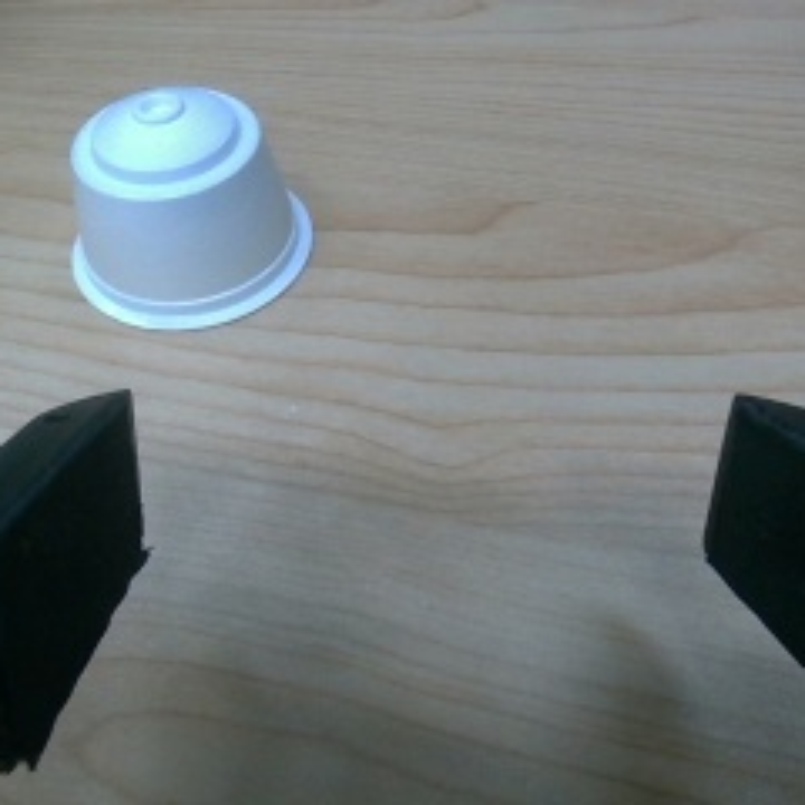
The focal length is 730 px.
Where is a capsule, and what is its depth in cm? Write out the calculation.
Location: (186, 202)
Edge pixels: (191, 88), (191, 327)
Size in the image = 327 - 88 = 239 px
Physical size: about 4.6 cm
Depth = focal length * physical size / size in the image = 730 * 4.6 / 239 = 14.1 cm
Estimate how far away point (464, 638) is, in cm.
11.2
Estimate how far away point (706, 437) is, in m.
0.131
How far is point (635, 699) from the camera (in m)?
0.106
